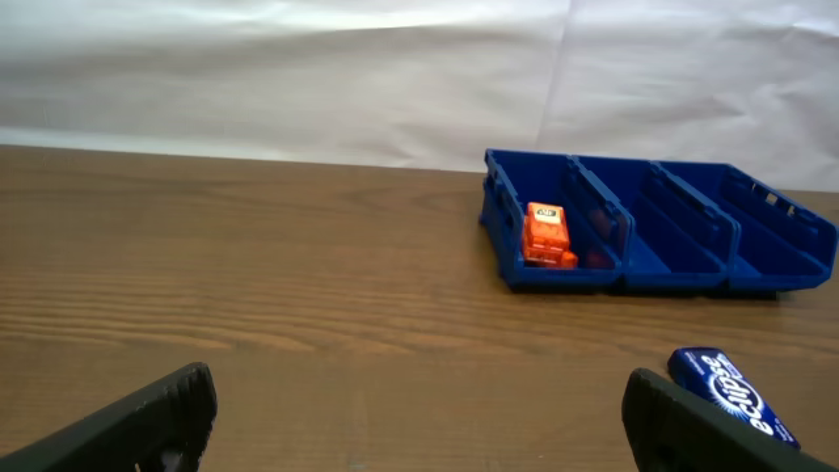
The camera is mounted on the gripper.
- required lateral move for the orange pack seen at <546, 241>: Right.
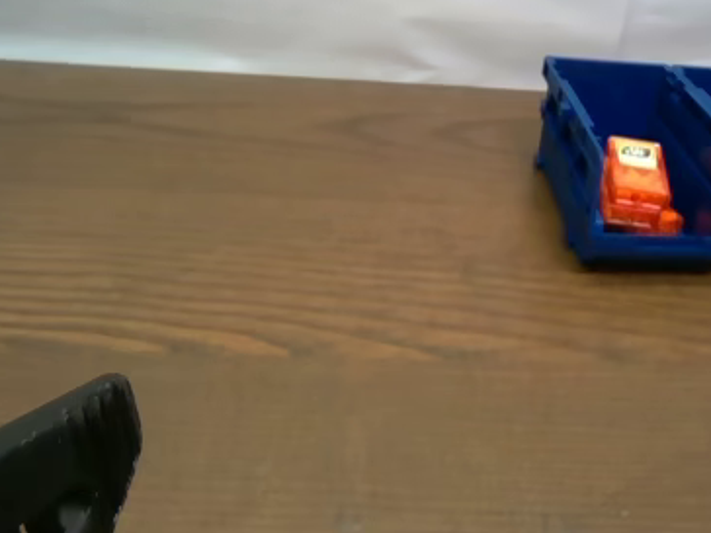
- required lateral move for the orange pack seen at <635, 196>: Right.
